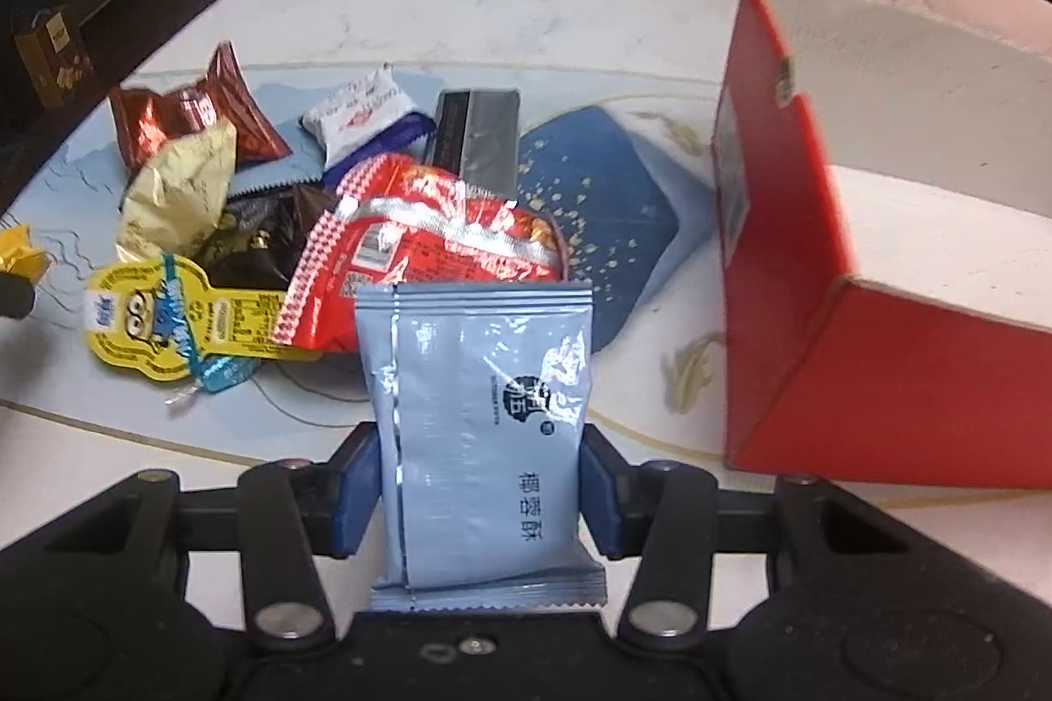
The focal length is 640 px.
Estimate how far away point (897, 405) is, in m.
0.17
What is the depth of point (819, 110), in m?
0.31
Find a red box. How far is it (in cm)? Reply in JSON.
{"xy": [949, 215], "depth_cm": 30.3}
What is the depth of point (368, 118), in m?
0.33
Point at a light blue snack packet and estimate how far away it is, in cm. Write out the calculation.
Pixel: (480, 376)
Endpoints: (473, 284), (473, 599)
Size in pixels = 599 - 284 = 315 px
True size ≈ 7.0 cm
Distance from the camera = focal length · true size / size in pixels = 640 · 7.0 / 315 = 14.2 cm
